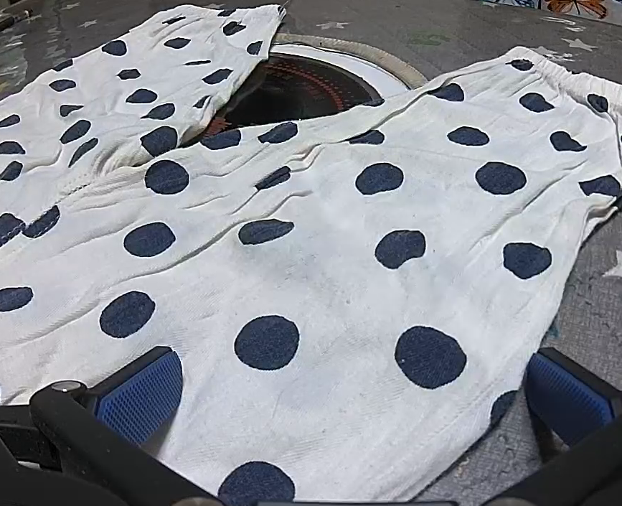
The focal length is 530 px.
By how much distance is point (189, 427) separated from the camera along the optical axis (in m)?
0.140

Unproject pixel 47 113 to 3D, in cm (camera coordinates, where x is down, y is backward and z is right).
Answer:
(-9.0, -31.5, -17.7)

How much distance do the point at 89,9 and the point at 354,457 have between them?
2.060 feet

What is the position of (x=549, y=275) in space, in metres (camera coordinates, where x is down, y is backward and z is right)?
(0.009, -0.175, 0.084)

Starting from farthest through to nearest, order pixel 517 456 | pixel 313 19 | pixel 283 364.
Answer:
pixel 313 19 > pixel 283 364 > pixel 517 456

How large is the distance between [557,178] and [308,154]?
117 mm

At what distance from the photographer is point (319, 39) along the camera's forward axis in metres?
0.395

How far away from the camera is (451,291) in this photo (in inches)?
6.82

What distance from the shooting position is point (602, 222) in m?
0.204

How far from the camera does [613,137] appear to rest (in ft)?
0.817

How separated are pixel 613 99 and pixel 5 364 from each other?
0.335 metres

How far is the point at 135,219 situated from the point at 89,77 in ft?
0.692

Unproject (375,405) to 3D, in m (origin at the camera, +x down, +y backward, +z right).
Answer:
(0.042, -0.143, 0.017)

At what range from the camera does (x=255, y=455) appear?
134 mm

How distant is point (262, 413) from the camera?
0.473 feet

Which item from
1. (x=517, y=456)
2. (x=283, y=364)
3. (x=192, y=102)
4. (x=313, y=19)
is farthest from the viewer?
(x=313, y=19)

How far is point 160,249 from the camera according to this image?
7.87 inches

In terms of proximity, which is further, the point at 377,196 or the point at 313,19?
the point at 313,19

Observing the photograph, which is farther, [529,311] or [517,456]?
[529,311]

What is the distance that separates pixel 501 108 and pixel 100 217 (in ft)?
0.715

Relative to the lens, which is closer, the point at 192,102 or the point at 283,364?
the point at 283,364

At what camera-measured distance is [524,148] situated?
24.4 centimetres

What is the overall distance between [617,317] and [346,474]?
111 mm
